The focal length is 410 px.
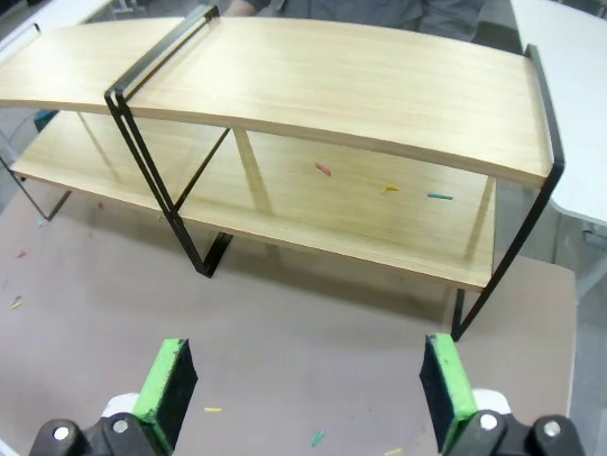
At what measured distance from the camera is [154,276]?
0.65m

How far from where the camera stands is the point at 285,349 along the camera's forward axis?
0.56 m

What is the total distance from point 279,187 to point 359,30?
22.3 cm

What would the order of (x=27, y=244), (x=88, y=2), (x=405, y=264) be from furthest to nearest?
(x=88, y=2) > (x=27, y=244) > (x=405, y=264)

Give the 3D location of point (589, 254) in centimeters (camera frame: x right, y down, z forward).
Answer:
(120.7, 10.5, 141.1)

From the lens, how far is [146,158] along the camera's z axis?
0.43m

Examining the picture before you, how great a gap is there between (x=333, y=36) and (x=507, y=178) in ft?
0.80

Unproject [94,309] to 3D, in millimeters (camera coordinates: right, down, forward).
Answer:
(-357, 138, 621)

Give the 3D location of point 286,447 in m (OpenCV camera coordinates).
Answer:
(-0.022, 0.289, 0.481)

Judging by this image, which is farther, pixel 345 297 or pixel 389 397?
pixel 345 297

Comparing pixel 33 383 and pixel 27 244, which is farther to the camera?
pixel 27 244

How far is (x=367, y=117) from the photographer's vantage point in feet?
1.07

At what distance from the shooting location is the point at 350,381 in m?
0.53

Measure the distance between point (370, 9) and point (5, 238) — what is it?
2.960 feet

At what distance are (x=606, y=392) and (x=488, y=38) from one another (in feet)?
5.31

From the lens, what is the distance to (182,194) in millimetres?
536

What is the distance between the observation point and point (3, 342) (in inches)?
23.27

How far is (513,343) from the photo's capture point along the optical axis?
1.746 ft

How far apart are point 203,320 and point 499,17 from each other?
9.001 ft

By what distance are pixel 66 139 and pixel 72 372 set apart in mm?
411

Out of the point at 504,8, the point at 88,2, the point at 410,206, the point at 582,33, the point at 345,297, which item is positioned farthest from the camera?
the point at 504,8

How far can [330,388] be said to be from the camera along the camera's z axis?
1.724ft

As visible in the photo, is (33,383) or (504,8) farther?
(504,8)
